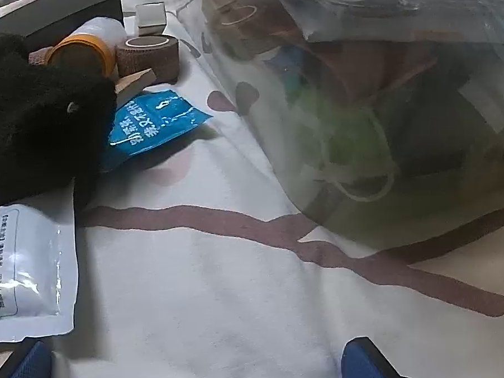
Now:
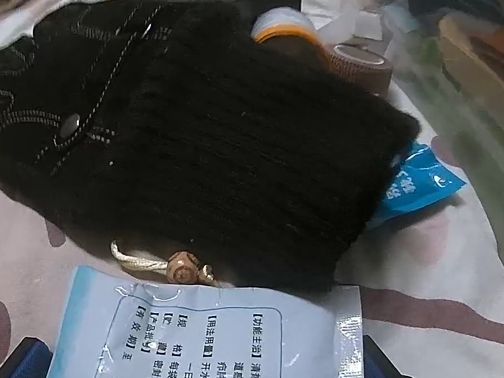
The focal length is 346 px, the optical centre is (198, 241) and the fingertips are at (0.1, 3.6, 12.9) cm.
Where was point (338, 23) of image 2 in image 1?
[135, 18]
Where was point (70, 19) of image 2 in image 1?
out of view
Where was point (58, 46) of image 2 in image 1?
out of view
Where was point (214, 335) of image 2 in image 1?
out of view
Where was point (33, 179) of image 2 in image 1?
out of view
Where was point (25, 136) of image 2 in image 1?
out of view
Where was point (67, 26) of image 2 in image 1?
out of view
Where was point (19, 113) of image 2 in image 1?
out of view
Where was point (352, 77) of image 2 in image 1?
[135, 62]
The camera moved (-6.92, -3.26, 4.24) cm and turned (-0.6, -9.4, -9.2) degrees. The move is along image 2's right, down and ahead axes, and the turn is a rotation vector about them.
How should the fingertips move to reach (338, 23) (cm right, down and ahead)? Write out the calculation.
Same point in image 1: (135, 18)
Lens distortion: too large to triangulate
Depth by eye: about 16.8 cm
Right of the camera: about 8.6 cm
Down from the camera: about -13.4 cm
Offset = (right, down, depth) - fingertips = (8.6, -13.4, 16.8) - (0.1, 3.6, 12.9) = (8.5, -17.0, 3.9) cm
Between the fingers? no
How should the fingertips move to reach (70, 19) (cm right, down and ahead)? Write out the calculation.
Same point in image 1: out of view, so can't triangulate
Depth by eye: about 16.8 cm
Right of the camera: about -7.8 cm
Down from the camera: about -13.5 cm
Offset = (right, down, depth) - fingertips = (-7.8, -13.5, 16.8) - (0.1, 3.6, 12.9) = (-7.9, -17.1, 3.9) cm
Between the fingers? no
